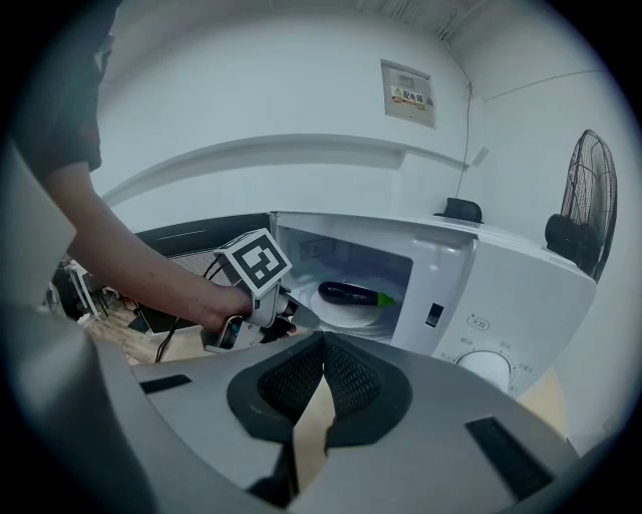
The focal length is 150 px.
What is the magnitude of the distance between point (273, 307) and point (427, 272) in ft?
0.555

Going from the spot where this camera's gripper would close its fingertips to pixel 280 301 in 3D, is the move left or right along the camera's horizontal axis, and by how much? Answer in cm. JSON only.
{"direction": "left", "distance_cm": 5.2}

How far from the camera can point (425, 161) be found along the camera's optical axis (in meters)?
0.916

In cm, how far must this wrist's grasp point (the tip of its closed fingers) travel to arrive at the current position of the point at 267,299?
9.0

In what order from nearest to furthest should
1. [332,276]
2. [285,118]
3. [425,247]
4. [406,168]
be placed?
[425,247]
[332,276]
[285,118]
[406,168]

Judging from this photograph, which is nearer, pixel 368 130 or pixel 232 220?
pixel 232 220

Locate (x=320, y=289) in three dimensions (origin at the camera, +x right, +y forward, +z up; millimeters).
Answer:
(-6, 331, -70)

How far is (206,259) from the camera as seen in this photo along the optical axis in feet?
0.919

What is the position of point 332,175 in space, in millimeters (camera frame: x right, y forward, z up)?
(70, 1036, 612)

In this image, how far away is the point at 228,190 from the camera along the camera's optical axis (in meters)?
1.010

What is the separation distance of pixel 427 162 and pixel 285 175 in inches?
43.24

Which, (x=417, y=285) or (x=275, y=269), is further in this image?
(x=275, y=269)

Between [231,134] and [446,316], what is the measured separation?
4.258 ft

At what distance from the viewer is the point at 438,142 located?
824 mm

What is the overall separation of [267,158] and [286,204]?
37.6 centimetres

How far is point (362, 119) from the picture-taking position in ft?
2.542

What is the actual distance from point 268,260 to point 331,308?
18.5 cm

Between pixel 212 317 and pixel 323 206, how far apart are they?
1078 mm

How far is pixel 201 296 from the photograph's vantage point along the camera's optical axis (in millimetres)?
148

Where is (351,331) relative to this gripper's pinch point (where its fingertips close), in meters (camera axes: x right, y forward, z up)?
(0.057, 0.142, -0.076)

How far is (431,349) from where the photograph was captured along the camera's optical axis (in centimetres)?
11.2

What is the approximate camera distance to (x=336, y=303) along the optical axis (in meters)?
0.317

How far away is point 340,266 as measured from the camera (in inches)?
19.66

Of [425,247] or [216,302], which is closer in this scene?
[425,247]

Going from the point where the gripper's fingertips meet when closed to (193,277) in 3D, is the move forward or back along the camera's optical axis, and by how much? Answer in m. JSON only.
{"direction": "forward", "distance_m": 0.046}

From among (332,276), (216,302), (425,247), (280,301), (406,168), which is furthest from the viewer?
(406,168)

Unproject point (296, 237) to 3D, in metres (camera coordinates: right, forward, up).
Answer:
(-0.067, 0.376, 0.052)
